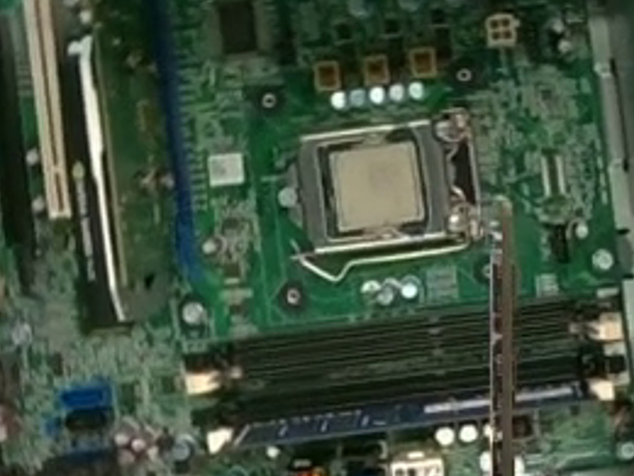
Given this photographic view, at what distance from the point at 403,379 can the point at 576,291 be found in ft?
0.239

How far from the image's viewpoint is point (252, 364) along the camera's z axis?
1.219ft

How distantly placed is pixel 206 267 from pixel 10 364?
81 mm

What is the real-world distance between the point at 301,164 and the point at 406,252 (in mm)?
51

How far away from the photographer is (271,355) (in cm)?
37.3

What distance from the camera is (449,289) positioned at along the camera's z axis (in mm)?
367

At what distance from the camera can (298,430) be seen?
1.168ft

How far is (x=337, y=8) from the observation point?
36.5 centimetres

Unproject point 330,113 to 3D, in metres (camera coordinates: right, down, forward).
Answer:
(0.006, -0.047, 0.367)

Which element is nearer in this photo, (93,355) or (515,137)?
(515,137)

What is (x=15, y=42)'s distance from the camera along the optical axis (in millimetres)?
380

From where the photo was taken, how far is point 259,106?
1.216 feet

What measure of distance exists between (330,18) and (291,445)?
161mm

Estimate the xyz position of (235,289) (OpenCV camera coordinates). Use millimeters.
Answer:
(-30, 19, 377)

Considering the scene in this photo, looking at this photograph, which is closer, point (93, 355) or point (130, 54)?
point (130, 54)

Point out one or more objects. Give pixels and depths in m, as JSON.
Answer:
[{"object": "processor", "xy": [379, 186], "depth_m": 0.361}]

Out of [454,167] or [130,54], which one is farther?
[454,167]

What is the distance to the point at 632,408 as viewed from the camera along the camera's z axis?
356mm
